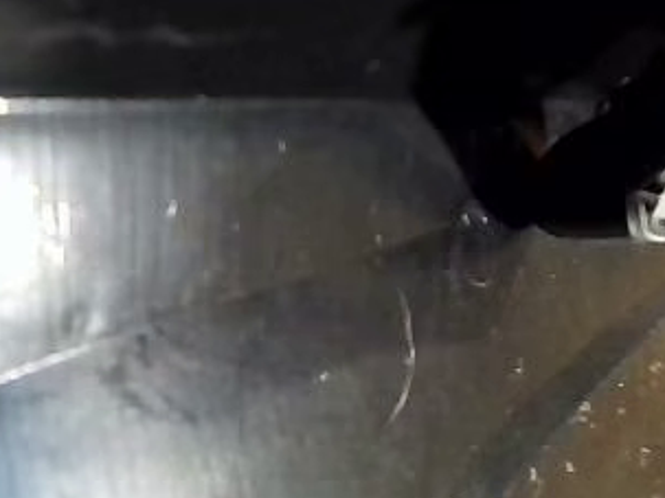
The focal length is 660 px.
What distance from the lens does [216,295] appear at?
0.314 feet

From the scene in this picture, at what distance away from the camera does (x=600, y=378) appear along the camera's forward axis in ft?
0.457

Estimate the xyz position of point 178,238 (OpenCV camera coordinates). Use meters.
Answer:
(-0.022, -0.002, 0.094)

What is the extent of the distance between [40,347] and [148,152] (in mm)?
30

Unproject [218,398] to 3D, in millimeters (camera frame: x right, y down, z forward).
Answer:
(-17, 22, 94)

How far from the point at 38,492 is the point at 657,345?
0.124 meters

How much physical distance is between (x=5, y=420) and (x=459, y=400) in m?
0.077

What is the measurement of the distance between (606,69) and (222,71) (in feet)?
0.176

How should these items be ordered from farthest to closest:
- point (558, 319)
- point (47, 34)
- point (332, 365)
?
point (558, 319)
point (332, 365)
point (47, 34)

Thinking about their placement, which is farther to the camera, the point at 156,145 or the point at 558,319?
the point at 558,319

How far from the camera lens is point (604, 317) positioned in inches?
5.62

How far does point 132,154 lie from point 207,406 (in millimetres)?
37

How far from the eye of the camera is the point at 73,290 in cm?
8.5

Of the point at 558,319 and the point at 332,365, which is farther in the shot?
the point at 558,319

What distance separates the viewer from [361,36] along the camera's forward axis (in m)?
0.104

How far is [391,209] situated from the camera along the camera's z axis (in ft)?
0.374

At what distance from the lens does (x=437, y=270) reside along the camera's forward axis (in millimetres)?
121

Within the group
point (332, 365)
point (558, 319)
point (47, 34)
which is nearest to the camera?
point (47, 34)

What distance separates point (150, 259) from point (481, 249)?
0.212 ft

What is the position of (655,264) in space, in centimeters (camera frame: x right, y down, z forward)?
(5.9, 0.3, 12.2)

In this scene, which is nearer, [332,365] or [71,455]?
[71,455]

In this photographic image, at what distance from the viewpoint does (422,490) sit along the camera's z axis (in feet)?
0.368

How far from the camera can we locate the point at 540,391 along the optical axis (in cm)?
13.4
